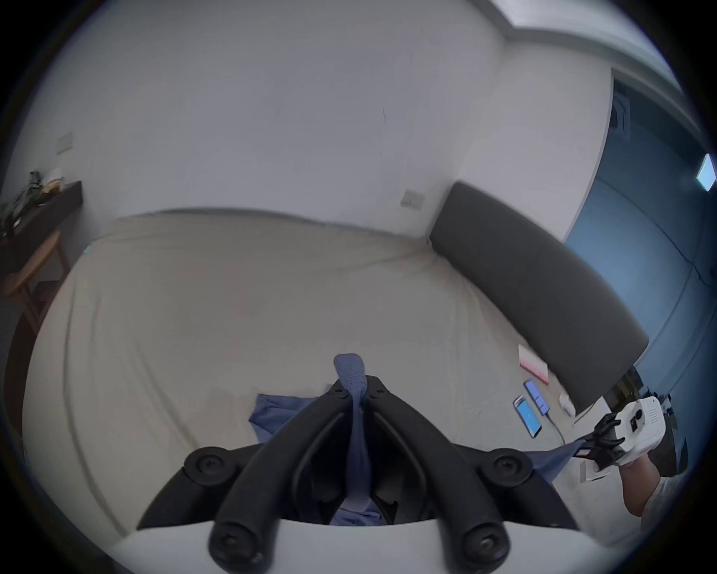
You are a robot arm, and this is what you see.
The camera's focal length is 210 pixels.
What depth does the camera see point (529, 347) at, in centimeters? ~79.4cm
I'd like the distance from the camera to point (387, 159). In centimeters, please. ~101.7cm
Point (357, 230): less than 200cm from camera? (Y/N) Y
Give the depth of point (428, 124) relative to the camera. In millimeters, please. ~930mm
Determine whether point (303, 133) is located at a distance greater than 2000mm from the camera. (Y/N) N
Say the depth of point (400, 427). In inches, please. ~2.6in
